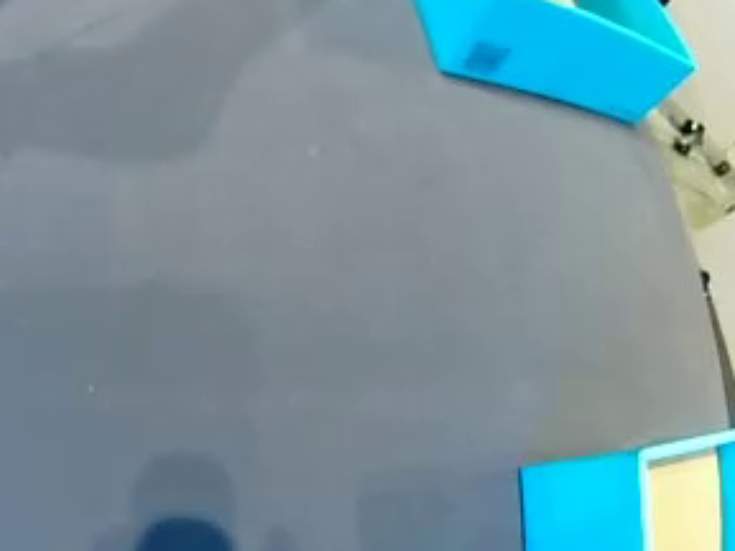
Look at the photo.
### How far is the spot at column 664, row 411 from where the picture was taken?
Looks like 49.9cm.

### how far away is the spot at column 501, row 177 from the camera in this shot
Close to 52.9cm.

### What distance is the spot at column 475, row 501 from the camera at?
Close to 39.6cm.

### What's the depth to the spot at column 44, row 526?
The spot at column 44, row 526 sits about 28.9cm away.

